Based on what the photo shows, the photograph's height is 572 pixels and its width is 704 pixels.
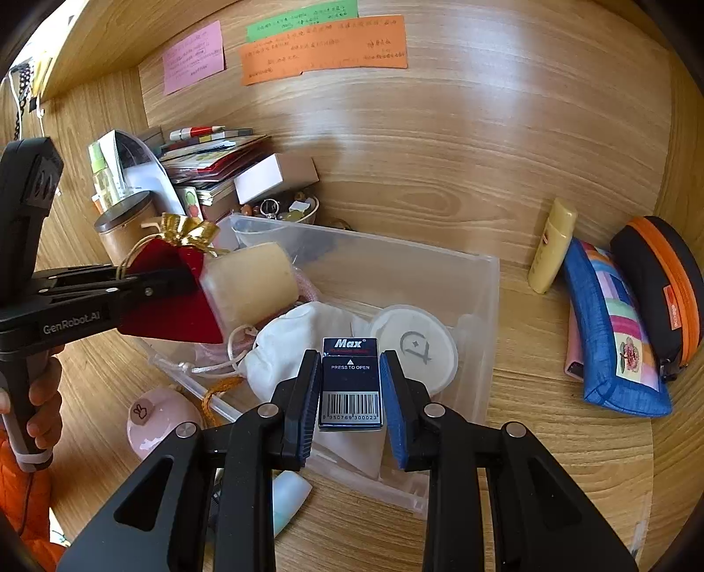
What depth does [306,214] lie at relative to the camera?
28.9 cm

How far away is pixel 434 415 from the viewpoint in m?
0.07

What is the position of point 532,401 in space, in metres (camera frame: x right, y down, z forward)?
(0.143, 0.085, 0.163)

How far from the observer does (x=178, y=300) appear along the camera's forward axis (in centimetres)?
14.7

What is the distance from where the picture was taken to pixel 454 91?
19.7 centimetres

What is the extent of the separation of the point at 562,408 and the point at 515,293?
137 millimetres

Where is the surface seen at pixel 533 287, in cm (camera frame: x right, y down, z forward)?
(20.7, -0.5, 25.3)

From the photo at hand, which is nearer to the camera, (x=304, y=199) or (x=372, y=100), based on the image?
(x=372, y=100)

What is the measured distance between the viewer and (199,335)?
0.16 m

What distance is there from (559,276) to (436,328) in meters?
0.23

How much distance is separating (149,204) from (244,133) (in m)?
0.15

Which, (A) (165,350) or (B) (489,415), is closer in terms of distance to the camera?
(B) (489,415)

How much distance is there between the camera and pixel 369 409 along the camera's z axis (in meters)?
0.10

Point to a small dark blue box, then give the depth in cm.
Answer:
(350, 382), 11.2 cm

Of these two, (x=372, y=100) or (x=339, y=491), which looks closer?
(x=339, y=491)

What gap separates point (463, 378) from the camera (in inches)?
7.17

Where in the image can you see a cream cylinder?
(250, 280)

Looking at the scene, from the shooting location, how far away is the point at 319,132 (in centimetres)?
28.0

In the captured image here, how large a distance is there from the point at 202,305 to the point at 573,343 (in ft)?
0.97
